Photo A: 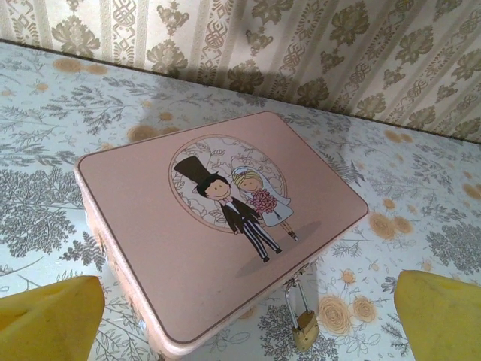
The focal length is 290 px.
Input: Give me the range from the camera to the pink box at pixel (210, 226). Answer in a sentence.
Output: Its depth is about 24.3 centimetres.
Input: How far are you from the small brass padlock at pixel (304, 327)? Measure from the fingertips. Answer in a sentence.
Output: The fingertips are 21.3 centimetres from the small brass padlock at pixel (304, 327).
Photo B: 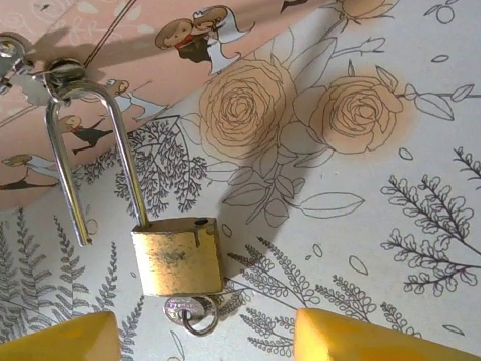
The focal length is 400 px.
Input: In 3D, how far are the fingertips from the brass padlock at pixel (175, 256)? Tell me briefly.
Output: Around 4.6 centimetres to the brass padlock at pixel (175, 256).
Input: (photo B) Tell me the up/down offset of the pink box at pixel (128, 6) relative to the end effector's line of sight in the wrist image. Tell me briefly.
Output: Roughly 6.9 centimetres up.
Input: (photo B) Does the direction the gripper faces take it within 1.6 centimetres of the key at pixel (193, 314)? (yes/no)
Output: No.
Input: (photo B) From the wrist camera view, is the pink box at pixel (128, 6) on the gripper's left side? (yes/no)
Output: Yes.
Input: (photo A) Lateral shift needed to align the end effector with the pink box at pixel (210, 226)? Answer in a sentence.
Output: My estimate is 2.9 centimetres to the left.
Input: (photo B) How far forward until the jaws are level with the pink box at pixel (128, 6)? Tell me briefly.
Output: 4.9 centimetres forward.
